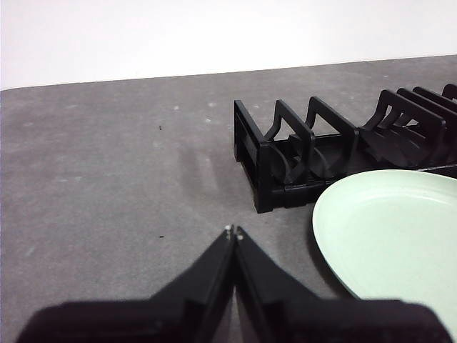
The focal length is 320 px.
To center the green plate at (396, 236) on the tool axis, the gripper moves 14.9 centimetres to the right and 8.8 centimetres down.
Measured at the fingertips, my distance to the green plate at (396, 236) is 22.5 centimetres.
